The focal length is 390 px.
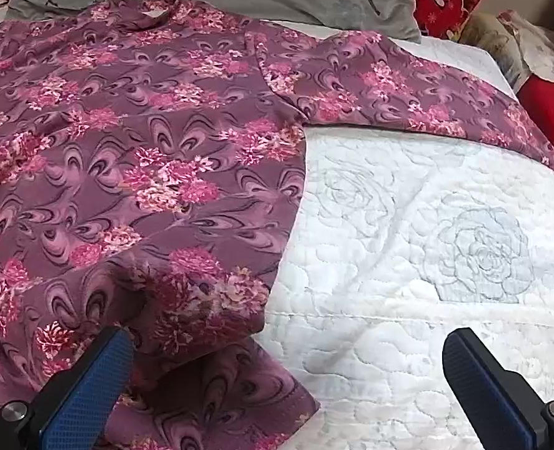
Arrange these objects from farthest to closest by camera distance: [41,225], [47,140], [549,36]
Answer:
[549,36], [47,140], [41,225]

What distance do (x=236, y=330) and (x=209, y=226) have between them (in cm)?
7.5

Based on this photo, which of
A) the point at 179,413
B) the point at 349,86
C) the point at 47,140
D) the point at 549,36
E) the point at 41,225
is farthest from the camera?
the point at 549,36

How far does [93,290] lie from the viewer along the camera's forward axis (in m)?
0.18

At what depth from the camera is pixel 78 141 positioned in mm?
274

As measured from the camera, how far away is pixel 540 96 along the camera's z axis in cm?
50.4

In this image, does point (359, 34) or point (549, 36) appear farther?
point (549, 36)

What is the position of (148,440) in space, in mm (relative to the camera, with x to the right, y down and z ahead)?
(-67, 113, 169)

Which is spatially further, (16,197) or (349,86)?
(349,86)

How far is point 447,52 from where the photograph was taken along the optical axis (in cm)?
47.6

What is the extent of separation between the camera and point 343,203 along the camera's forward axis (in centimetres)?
27.7

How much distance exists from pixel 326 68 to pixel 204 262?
10.53 inches

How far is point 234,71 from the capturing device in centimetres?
36.0

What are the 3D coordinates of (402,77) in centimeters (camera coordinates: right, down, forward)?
(14.0, -16.4, 39.1)

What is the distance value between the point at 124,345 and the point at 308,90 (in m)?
0.30

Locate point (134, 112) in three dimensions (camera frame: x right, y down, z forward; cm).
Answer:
(-12.4, -9.7, 30.7)

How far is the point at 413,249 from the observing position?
258 mm

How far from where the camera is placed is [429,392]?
20.3 centimetres

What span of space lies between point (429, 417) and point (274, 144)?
0.23 meters

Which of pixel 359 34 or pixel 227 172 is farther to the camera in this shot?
pixel 359 34

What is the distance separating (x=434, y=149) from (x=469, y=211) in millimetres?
73

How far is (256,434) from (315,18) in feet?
1.59

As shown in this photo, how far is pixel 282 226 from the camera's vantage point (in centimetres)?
24.8
